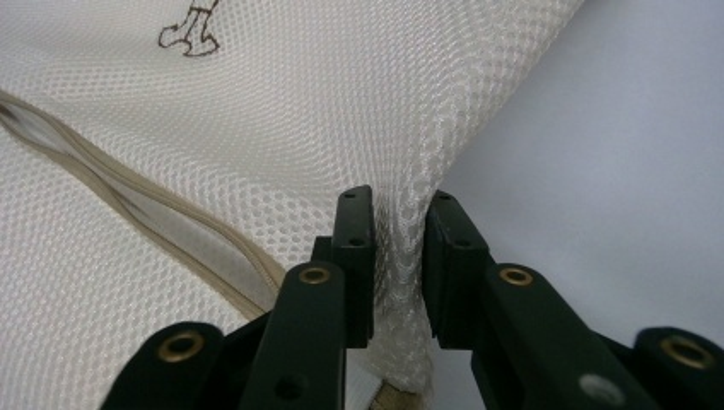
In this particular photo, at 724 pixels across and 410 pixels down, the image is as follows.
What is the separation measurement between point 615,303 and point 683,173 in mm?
58

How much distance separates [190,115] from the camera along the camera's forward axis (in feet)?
0.567

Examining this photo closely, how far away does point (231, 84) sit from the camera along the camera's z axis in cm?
18.1

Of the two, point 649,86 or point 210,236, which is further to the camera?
point 649,86

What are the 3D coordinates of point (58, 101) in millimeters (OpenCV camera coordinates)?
(-150, -51, 183)

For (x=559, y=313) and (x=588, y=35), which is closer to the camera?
(x=559, y=313)

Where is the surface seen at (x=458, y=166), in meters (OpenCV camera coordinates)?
(0.039, -0.015, 0.149)

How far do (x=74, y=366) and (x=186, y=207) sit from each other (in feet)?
0.188

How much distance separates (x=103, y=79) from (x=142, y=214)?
93 millimetres

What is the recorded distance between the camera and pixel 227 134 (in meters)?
0.163

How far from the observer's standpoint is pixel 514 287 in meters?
0.066

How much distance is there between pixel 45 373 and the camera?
0.373ft

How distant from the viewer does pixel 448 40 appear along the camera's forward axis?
12.4cm

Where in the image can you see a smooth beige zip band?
(176,251)

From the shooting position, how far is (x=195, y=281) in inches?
4.68

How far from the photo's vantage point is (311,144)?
0.499ft

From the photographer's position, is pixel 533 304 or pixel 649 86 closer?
pixel 533 304
